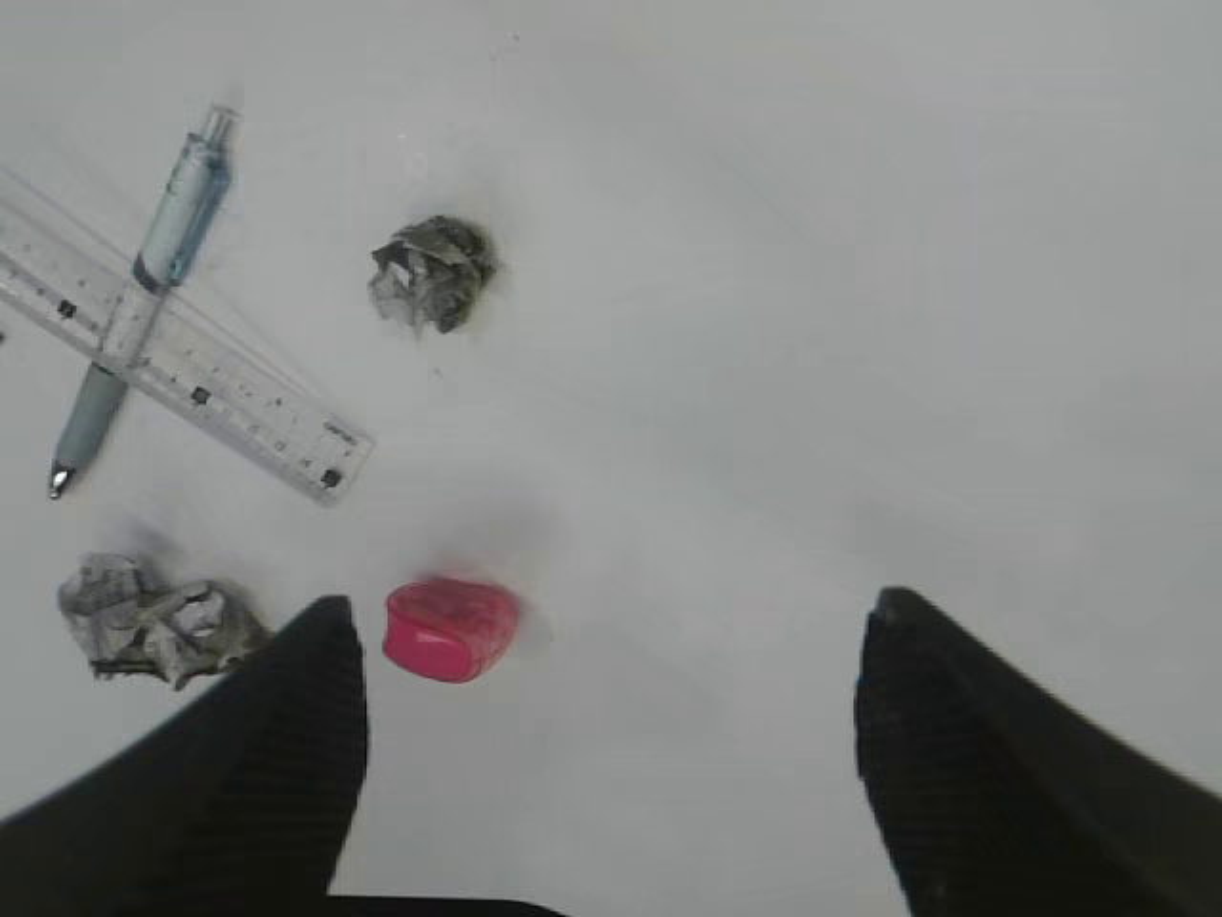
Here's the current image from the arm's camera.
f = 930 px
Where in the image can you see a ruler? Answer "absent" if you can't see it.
230,390
